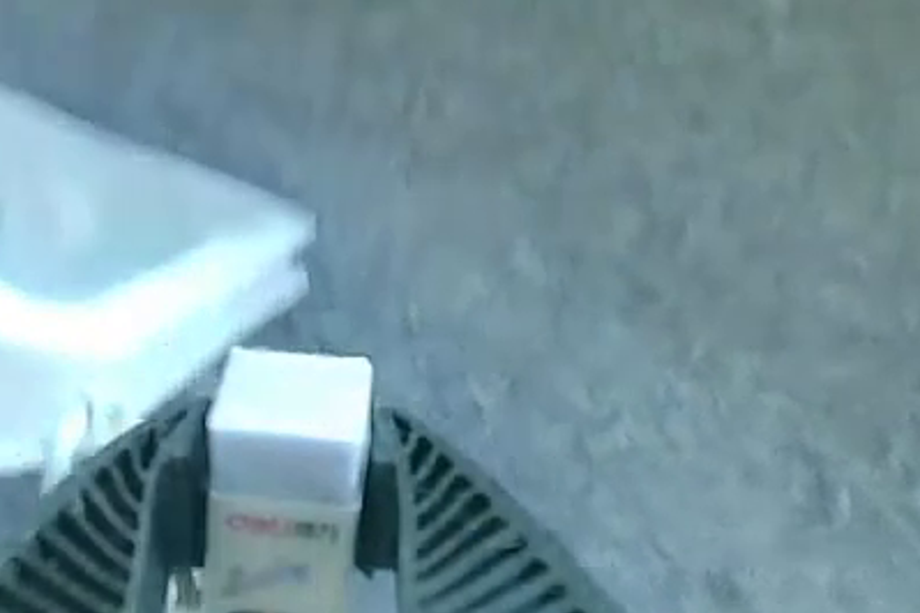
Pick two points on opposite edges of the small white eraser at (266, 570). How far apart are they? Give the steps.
Actual size: about 1.7 cm
Edge pixels: (204, 567), (350, 575)
Apparent size = sqrt((350 - 204)^2 + (575 - 567)^2) = 146 px
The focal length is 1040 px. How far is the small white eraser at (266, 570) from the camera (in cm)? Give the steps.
Depth = focal length * actual size / apparent size = 1040 * 1.7 / 146 = 12.1 cm
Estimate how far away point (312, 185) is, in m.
0.34
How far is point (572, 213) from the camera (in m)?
0.34
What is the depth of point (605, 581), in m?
0.29
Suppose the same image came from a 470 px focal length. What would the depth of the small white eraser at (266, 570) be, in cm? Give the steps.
Depth = focal length * actual size / apparent size = 470 * 1.7 / 146 = 5.5 cm
